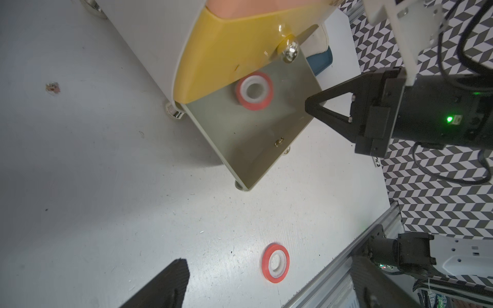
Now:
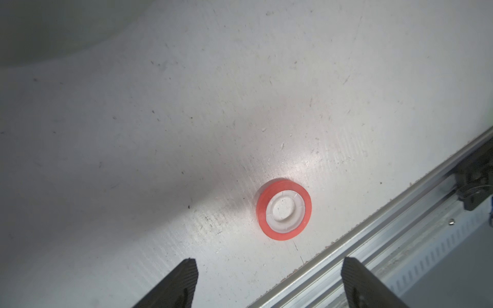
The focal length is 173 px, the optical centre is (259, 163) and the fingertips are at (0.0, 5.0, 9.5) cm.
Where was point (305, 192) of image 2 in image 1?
[287, 252]
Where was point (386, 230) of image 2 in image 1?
[324, 287]
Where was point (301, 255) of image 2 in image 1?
[280, 299]
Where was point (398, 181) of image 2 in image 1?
[327, 256]
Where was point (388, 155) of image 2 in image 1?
[321, 239]
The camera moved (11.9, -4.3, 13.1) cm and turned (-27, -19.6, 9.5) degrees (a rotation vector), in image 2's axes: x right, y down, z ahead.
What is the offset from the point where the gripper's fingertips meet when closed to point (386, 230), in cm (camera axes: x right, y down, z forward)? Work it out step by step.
Match in image 1: (324, 287)
Lens distortion: small, but non-square pixels can throw off triangulation
Depth by eye ≈ 21.3 cm
Right of the camera ≈ 15.6 cm
Down from the camera ≈ 7.6 cm
Offset = (right, down, depth) - fingertips = (15.6, 7.6, 21.3) - (0.0, 5.0, 9.5) = (15.6, 2.6, 11.8) cm
If I closed now, would that point be between the fingertips? no
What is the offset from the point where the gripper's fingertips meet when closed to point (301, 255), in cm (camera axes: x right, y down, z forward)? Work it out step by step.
Match in image 1: (280, 299)
Lens distortion: small, but non-square pixels can throw off triangulation
Depth by eye ≈ 18.4 cm
Right of the camera ≈ 4.4 cm
Down from the camera ≈ 9.1 cm
Offset = (right, down, depth) - fingertips = (4.4, 9.1, 18.4) - (0.0, 5.0, 9.5) = (4.4, 4.1, 8.9) cm
If I closed now, would that point be between the fingertips? no
